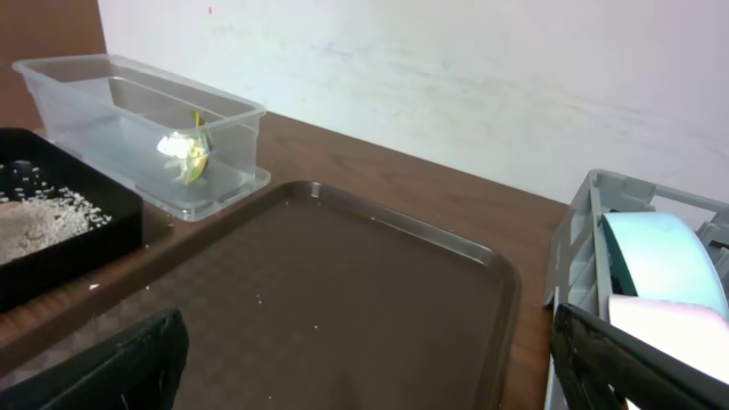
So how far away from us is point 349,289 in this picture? 34.0 cm
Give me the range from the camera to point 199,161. 38.7 cm
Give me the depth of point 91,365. 6.5 cm
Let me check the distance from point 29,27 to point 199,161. 68.4 cm
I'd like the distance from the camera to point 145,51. 83.0 cm
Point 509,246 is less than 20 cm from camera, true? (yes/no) no
